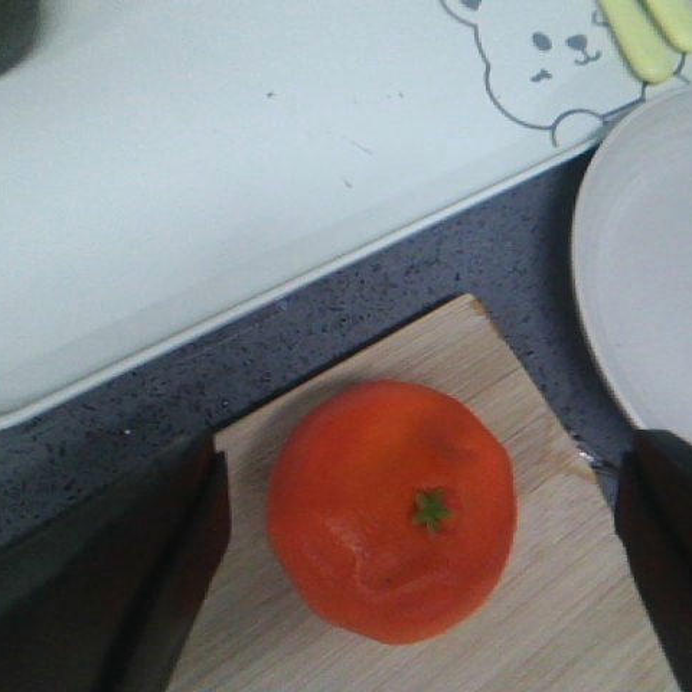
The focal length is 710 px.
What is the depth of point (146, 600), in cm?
9.0
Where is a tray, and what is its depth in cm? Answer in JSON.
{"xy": [182, 159], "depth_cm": 26.9}
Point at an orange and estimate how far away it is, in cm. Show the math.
Pixel: (392, 503)
Opposite edges: (344, 627), (438, 392)
Size in the image = √((438 - 344)² + (627 - 392)²) = 253 px
Actual size ≈ 6.6 cm
Depth = focal length × actual size / size in the image = 710 × 6.6 / 253 = 18.5 cm
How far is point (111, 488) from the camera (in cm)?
8.9
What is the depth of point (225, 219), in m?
0.265
